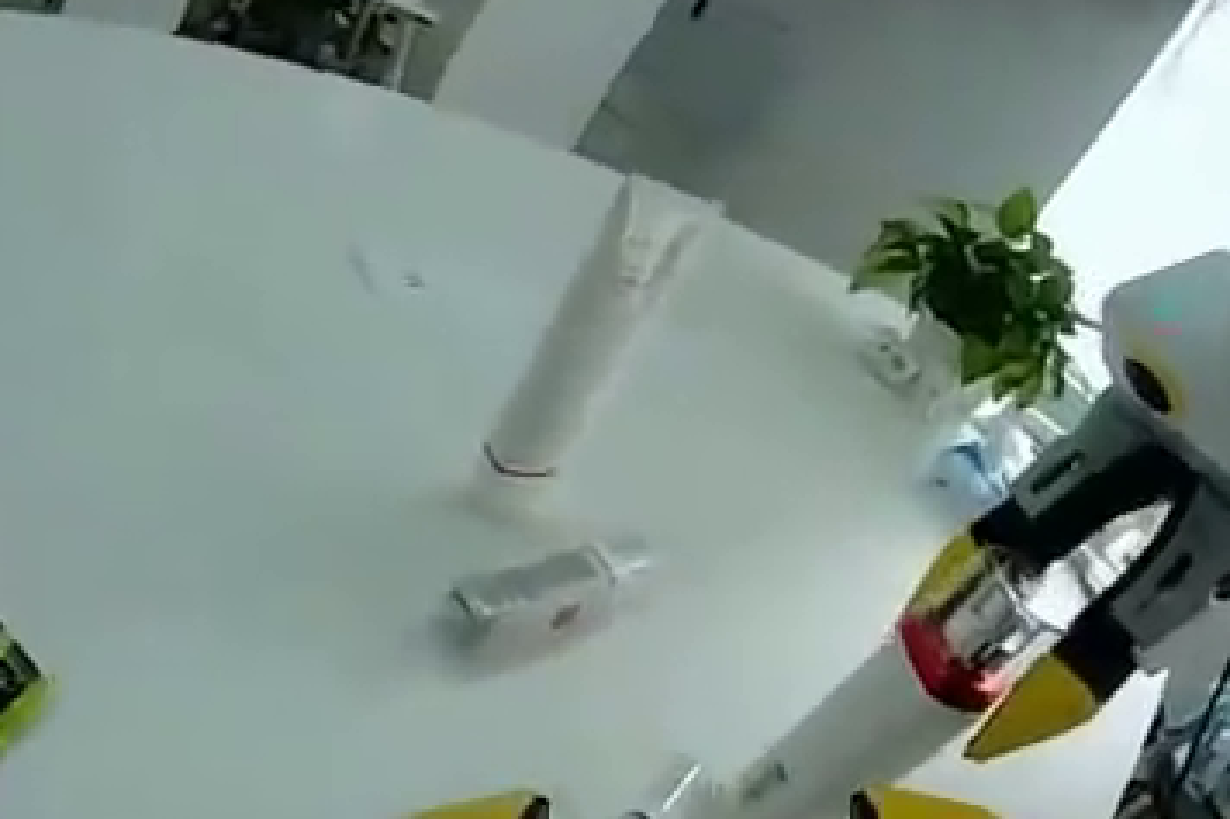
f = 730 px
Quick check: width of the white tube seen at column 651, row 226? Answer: 4.0 cm
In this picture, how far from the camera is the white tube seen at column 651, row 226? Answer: 29.3 cm
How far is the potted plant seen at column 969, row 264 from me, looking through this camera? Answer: 99.9 cm
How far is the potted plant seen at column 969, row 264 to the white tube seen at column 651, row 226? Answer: 85.1 cm
